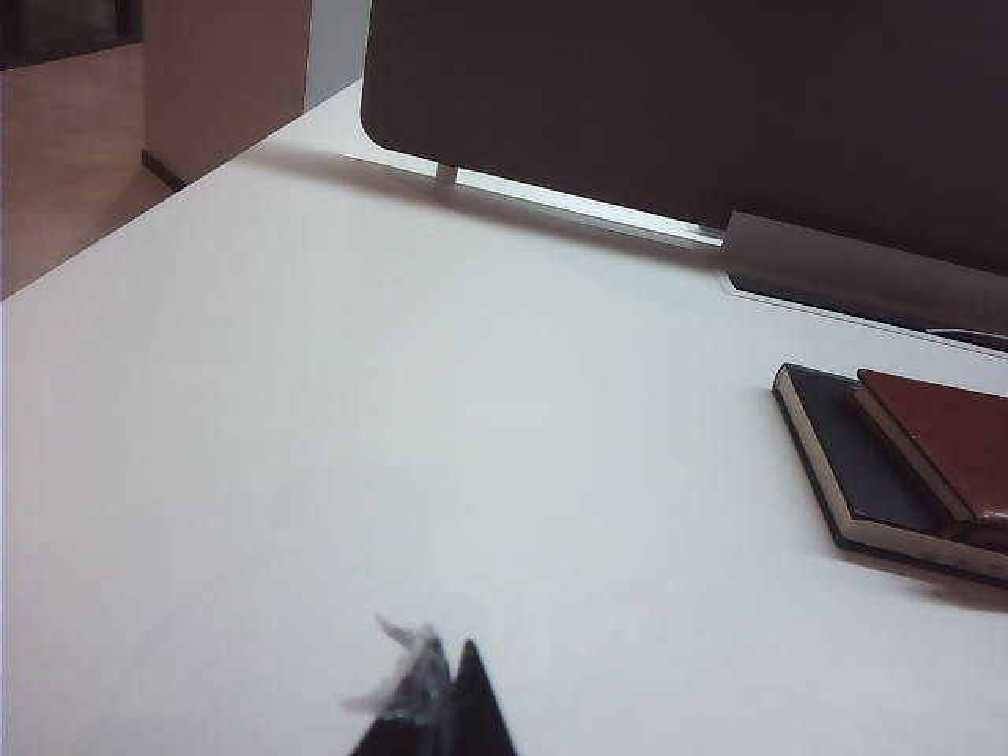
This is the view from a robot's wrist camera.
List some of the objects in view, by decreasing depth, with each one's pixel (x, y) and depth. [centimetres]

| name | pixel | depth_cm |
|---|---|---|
| dark desk divider panel | [879, 122] | 73.6 |
| brown leather notebook | [955, 440] | 43.0 |
| black notebook | [870, 503] | 39.1 |

